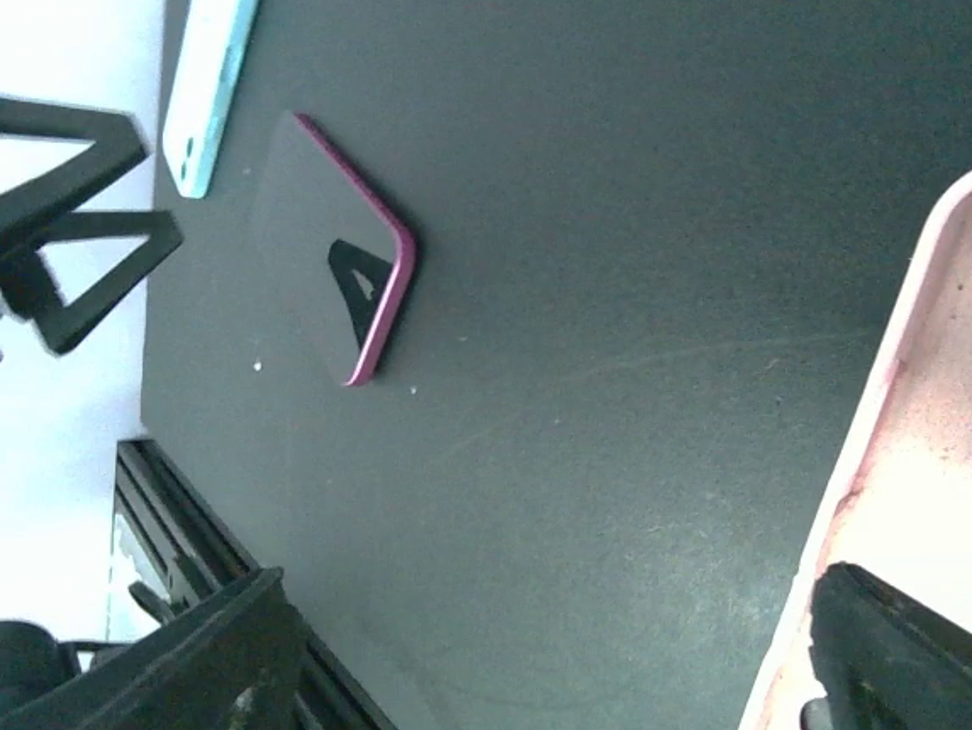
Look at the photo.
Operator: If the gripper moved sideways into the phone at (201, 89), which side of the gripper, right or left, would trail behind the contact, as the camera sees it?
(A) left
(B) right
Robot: B
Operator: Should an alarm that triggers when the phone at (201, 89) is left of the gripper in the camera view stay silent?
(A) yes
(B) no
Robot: B
